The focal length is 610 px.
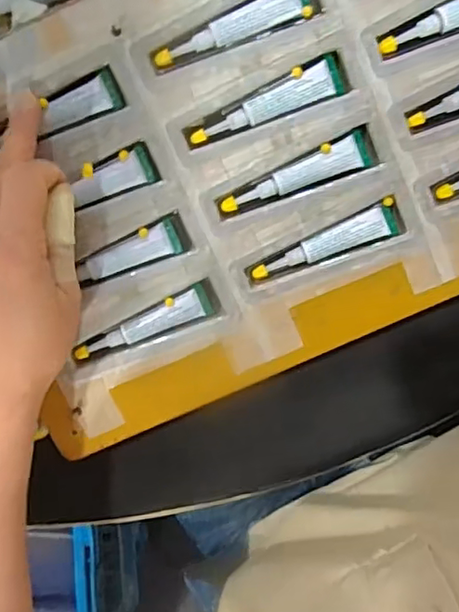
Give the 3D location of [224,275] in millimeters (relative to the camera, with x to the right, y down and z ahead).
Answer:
(-3, -17, 345)

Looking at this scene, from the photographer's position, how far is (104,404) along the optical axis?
36.2 cm

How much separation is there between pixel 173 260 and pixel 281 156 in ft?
0.272

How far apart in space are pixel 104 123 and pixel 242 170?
7.8cm

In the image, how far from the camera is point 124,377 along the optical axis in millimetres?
357

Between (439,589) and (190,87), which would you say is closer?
(439,589)

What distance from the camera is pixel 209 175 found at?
0.332 metres

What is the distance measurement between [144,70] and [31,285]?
130mm

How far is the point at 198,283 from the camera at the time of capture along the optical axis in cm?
34.8

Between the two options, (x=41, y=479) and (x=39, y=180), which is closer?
(x=39, y=180)

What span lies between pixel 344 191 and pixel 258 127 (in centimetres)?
5.8

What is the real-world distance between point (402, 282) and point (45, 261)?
19.7 cm

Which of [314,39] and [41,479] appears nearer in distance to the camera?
[314,39]

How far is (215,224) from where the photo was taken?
0.337 metres

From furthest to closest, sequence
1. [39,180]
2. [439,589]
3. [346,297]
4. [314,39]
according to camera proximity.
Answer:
[346,297]
[314,39]
[39,180]
[439,589]

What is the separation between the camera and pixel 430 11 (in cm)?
32.1

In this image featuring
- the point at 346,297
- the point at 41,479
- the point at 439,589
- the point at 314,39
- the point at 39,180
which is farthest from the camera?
the point at 41,479

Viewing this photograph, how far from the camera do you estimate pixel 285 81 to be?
0.323 m

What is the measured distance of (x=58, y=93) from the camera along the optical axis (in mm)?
321

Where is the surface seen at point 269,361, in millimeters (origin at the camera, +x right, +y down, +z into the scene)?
(23, 33, 356)

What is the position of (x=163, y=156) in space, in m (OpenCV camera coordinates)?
(-0.037, -0.082, 0.331)

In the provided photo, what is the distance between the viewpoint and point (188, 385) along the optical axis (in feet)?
1.185

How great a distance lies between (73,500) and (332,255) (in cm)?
23.6
